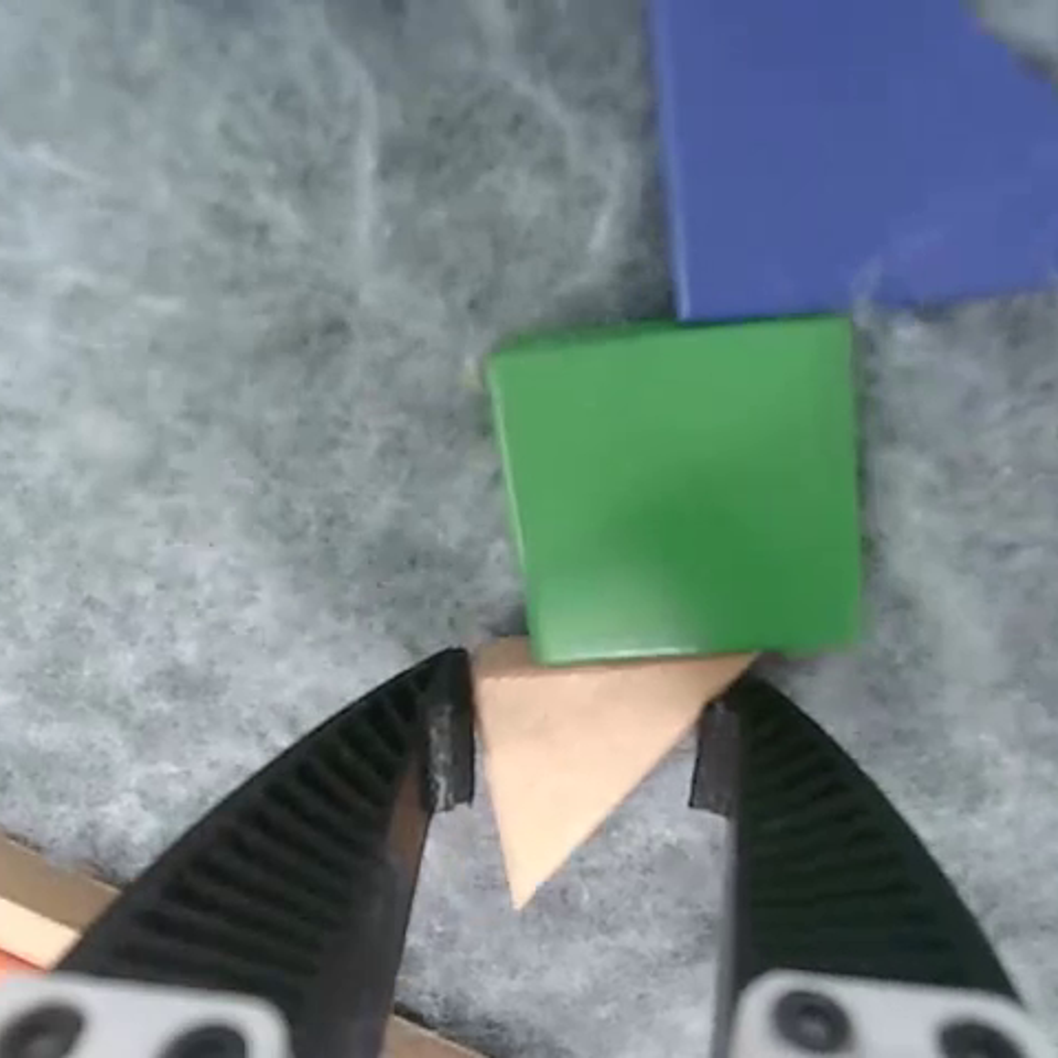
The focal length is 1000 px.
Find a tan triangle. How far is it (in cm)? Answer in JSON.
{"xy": [569, 761], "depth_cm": 11.7}
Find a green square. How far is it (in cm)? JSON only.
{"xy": [679, 488], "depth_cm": 10.2}
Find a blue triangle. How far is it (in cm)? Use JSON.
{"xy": [867, 144], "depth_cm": 9.0}
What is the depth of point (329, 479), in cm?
11.4
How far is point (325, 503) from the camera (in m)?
0.12
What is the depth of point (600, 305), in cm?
10.2
